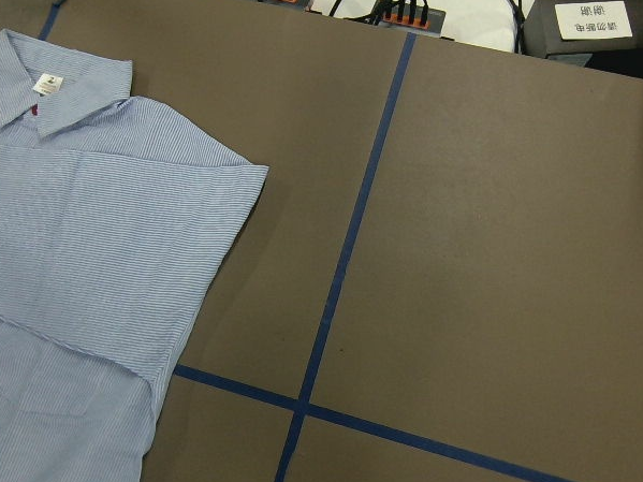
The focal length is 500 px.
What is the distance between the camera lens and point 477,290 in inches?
17.84

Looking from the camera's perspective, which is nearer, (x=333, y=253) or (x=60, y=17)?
(x=333, y=253)

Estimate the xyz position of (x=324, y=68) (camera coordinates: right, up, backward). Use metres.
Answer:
(0.004, 0.183, -0.528)

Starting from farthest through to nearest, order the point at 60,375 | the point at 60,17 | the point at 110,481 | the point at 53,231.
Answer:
1. the point at 60,17
2. the point at 53,231
3. the point at 60,375
4. the point at 110,481

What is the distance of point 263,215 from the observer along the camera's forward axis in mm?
487

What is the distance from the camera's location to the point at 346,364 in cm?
44.2

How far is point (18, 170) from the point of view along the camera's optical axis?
516 millimetres

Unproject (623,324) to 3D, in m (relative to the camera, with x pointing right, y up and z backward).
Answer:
(0.268, -0.075, -0.436)

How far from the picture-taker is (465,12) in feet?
2.146

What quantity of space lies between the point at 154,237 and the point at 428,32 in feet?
1.350

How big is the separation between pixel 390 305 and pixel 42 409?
32.6 centimetres

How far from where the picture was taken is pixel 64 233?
49.1 centimetres

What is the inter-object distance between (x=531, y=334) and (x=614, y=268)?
10.0 cm

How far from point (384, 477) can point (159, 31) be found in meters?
0.510

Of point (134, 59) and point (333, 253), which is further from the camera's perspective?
point (134, 59)

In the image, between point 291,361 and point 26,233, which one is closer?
point 291,361

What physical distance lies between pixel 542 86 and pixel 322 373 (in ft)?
1.188

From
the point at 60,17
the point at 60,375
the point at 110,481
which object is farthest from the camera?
the point at 60,17

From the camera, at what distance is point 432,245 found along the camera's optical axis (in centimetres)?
46.8

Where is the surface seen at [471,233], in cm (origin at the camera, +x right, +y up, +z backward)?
(14.2, 0.7, -46.8)

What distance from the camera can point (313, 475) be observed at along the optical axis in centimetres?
41.8

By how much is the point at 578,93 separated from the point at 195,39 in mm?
408

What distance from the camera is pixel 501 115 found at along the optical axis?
0.500 meters
